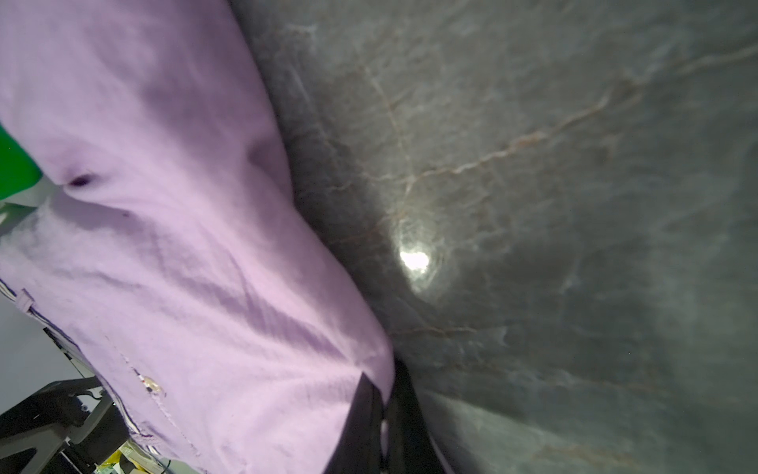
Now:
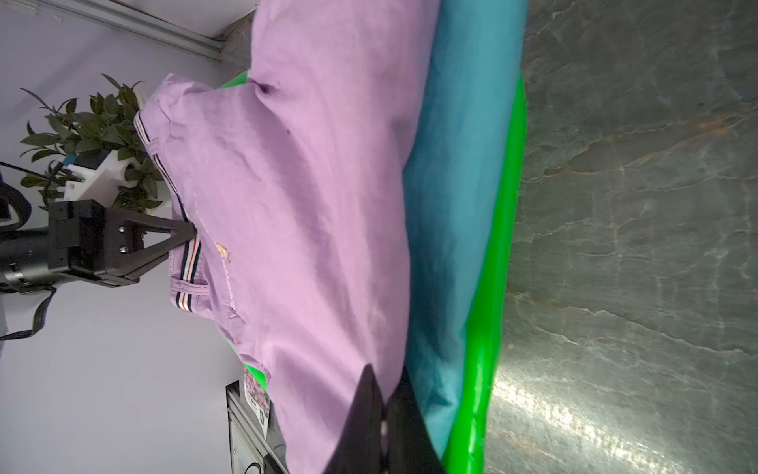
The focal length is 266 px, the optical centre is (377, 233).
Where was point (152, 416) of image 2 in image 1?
out of view
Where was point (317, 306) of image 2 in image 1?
moved
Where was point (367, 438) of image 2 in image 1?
on the gripper
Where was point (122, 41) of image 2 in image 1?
out of view
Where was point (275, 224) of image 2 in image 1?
moved
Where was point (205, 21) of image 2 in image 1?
out of view
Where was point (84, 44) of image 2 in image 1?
out of view
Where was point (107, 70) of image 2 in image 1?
out of view
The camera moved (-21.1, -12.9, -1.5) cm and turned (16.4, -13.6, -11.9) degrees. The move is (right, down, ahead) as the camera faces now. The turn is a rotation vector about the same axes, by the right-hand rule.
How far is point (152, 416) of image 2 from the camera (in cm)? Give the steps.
In image 1: out of view, so can't triangulate
Depth ≈ 54.9 cm
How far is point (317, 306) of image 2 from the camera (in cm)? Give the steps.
In image 1: it moved, so can't triangulate
Depth ≈ 10.5 cm
